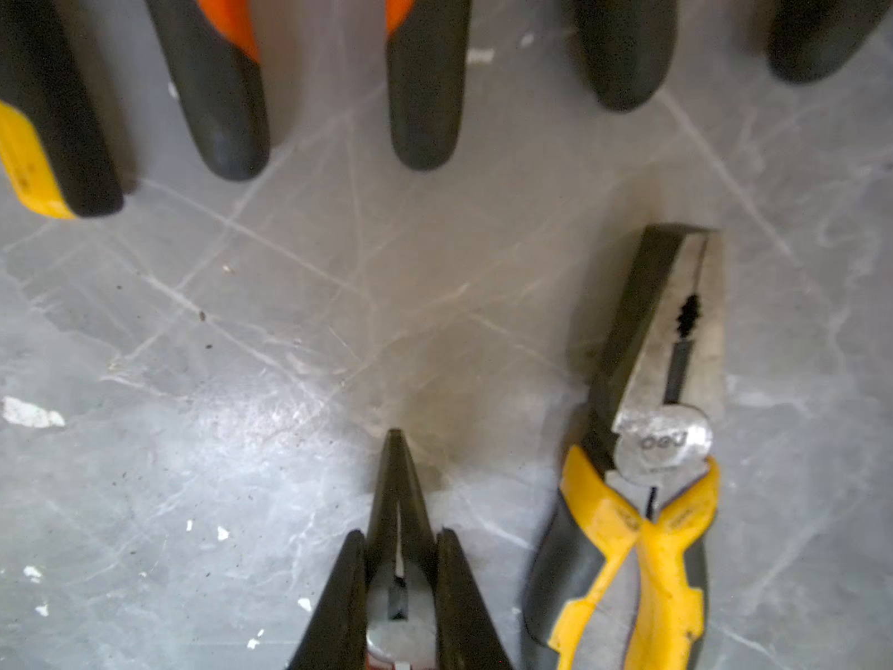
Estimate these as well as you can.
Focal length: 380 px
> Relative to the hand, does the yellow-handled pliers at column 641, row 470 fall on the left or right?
Pretty sure it's right.
